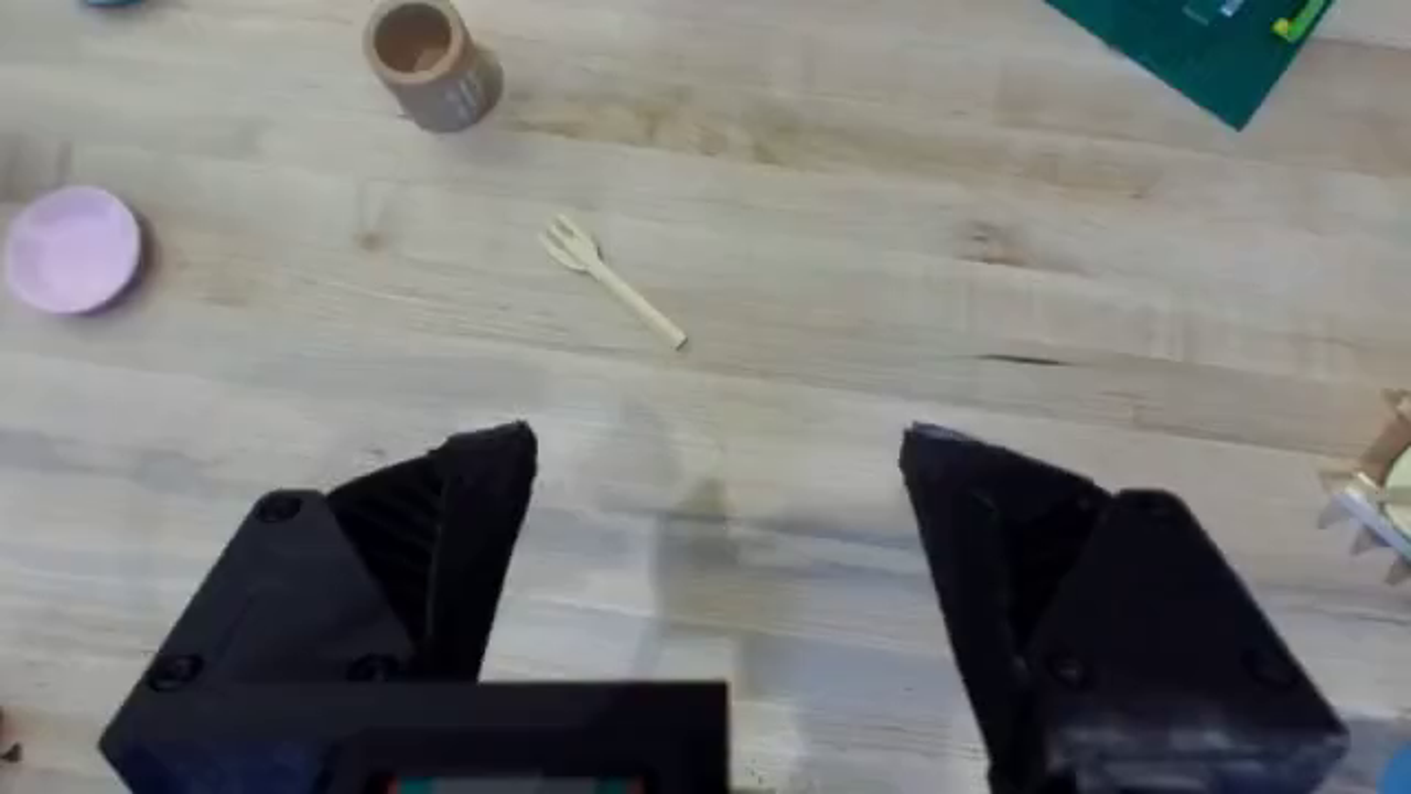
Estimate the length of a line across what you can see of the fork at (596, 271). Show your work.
Actual span ≈ 11.1 cm
Edges: (548, 223), (674, 349)
Span in the image = sqrt((674 - 548)^2 + (349 - 223)^2) = 178 px
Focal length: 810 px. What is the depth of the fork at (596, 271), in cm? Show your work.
Distance from the camera = focal length * actual span / span in the image = 810 * 11.1 / 178 = 50.5 cm
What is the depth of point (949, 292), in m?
0.50
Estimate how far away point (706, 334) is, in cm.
49.0
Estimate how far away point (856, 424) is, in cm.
48.3
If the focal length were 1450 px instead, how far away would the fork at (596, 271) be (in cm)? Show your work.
Distance from the camera = focal length * actual span / span in the image = 1450 * 11.1 / 178 = 90.4 cm
